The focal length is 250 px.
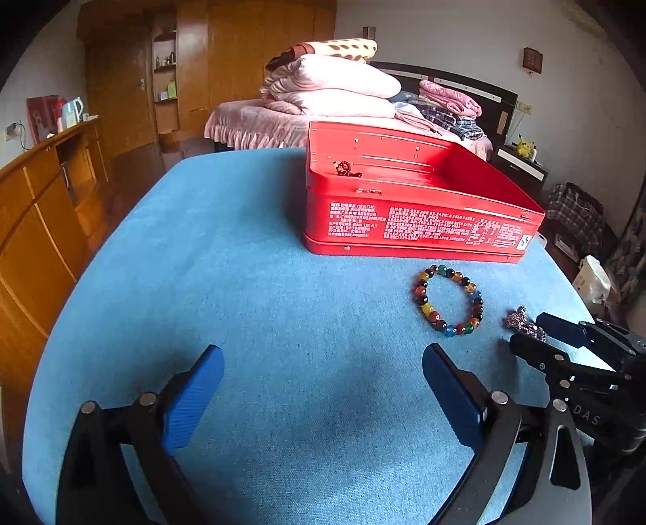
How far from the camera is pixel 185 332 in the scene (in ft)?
0.465

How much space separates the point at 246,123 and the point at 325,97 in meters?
0.592

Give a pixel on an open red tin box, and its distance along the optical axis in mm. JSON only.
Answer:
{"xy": [403, 225], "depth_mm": 185}

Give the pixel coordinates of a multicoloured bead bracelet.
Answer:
[448,301]

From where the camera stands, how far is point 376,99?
1094 mm

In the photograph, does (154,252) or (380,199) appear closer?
(380,199)

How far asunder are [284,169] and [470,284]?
11.11 inches

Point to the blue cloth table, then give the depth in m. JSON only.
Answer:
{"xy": [242, 282], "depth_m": 0.176}

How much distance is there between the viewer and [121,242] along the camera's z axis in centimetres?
20.1

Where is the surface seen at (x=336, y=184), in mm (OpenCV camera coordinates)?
(9, -61, 160)

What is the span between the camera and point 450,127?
4.420ft

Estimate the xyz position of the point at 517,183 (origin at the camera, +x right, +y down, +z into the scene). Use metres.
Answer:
(1.618, -0.763, 1.489)

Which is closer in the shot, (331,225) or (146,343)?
(146,343)

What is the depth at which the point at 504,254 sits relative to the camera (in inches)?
8.19

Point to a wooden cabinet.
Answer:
[40,225]

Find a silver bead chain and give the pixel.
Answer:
[523,320]

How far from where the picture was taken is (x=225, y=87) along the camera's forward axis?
2331mm

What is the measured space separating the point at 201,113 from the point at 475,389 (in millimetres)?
3533

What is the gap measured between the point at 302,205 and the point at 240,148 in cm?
141.8

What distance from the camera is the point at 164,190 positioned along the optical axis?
28.7 cm

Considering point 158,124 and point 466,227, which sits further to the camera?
point 158,124

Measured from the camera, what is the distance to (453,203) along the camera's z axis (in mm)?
170
